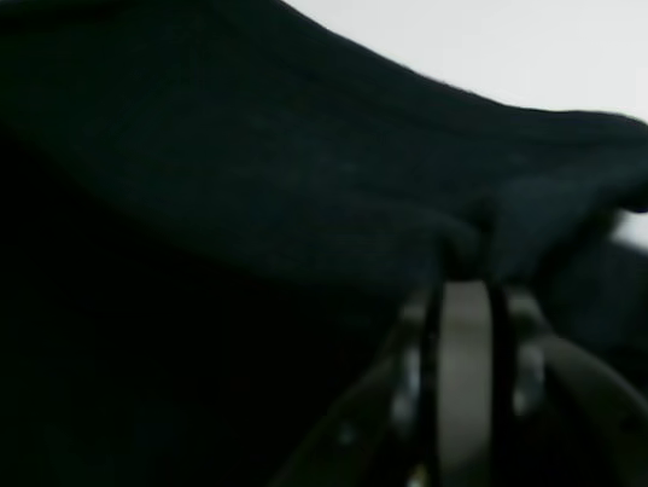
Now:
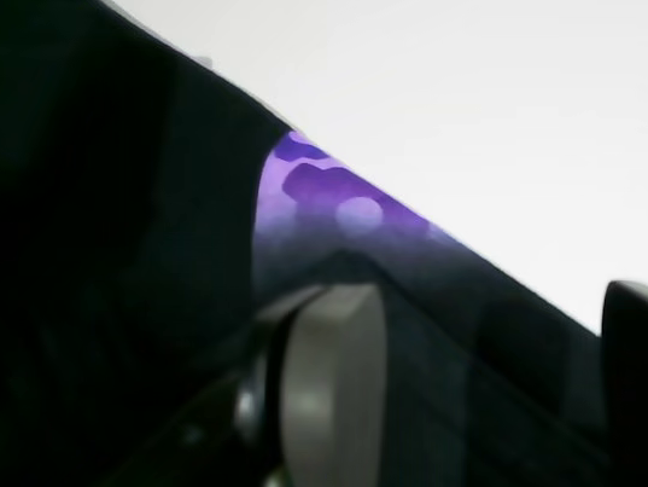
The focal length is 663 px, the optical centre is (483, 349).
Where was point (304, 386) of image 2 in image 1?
moved
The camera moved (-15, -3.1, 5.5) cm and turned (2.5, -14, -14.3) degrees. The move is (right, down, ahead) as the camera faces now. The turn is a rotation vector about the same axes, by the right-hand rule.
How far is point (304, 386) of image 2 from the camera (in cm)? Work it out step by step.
Same point in image 1: it moved, so can't triangulate
Depth ≈ 8.5 cm
